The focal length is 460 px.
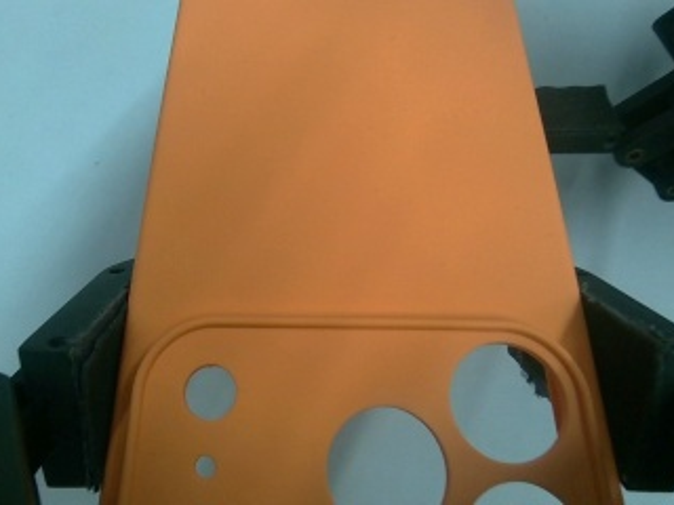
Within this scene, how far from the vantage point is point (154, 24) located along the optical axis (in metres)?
0.20

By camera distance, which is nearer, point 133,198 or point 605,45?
point 133,198

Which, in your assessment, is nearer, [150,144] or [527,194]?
[527,194]

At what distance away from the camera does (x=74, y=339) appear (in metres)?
0.06

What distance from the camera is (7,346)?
142 millimetres

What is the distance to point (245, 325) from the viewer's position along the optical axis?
66mm

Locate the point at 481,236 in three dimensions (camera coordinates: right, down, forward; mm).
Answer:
(23, -3, 76)

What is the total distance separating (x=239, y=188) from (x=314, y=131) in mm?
17

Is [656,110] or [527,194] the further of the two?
[656,110]

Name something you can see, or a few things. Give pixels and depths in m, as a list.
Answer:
- orange case (348,190): 0.076 m

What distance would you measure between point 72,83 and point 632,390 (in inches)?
8.33

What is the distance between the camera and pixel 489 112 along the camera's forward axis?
85mm

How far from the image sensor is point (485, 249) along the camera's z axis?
0.07 meters

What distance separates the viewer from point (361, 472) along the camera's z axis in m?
0.15

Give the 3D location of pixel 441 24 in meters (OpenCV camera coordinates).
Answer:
(0.020, -0.045, 0.092)

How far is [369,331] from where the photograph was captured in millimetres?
68

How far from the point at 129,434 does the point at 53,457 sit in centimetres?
1.1
